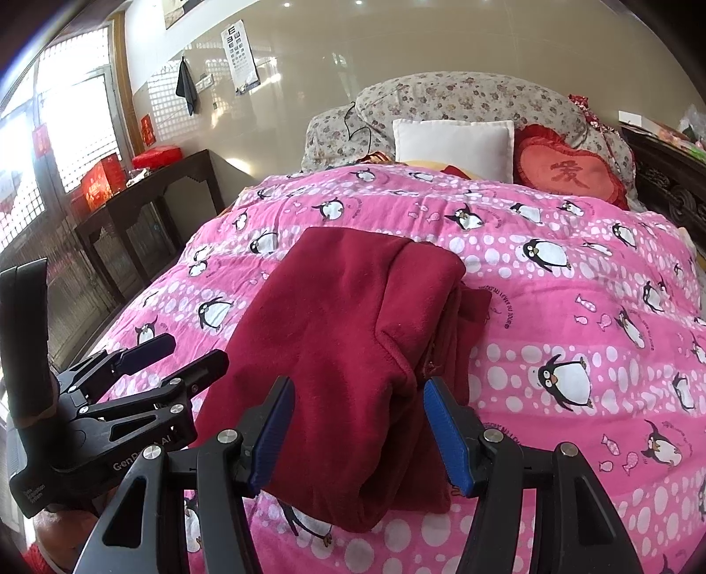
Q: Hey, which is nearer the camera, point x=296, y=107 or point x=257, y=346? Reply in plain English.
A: That would be point x=257, y=346.
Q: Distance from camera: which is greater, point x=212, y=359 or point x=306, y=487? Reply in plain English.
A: Farther: point x=212, y=359
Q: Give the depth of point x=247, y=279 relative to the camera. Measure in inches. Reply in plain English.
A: Depth: 13.6 inches.
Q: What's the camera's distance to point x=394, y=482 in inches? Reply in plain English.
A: Close to 4.5 inches.
